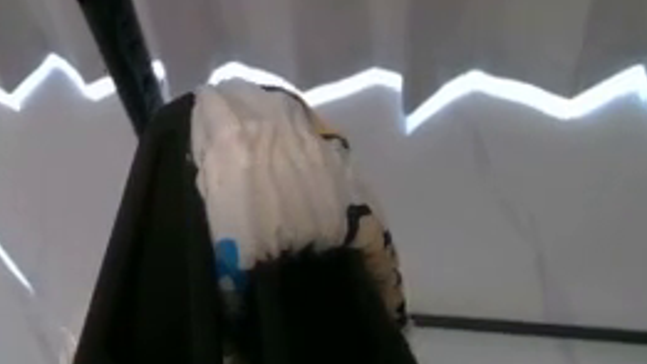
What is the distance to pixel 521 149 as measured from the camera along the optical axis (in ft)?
4.569

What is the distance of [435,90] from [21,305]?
788mm

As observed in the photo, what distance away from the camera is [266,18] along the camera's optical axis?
54.31 inches

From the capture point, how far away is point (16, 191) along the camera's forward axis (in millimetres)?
1388

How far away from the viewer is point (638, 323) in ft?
4.081

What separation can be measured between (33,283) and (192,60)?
0.488 m

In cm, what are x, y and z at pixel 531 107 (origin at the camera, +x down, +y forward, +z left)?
(-12.4, 143.2, -33.1)

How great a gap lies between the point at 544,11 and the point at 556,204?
0.295 m

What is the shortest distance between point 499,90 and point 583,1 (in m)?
0.220

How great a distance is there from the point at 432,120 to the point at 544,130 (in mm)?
171

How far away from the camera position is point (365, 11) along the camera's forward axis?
1.357 metres

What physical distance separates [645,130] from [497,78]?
233 mm

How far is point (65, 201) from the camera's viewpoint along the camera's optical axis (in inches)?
54.07

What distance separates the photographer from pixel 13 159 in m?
1.421

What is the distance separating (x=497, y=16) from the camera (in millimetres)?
1355

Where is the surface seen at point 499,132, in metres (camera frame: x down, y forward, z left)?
(-0.082, 1.410, -0.276)

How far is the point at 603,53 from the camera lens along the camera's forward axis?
1.378 m

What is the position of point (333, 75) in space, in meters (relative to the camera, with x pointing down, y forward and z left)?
(-0.189, 1.462, -0.013)
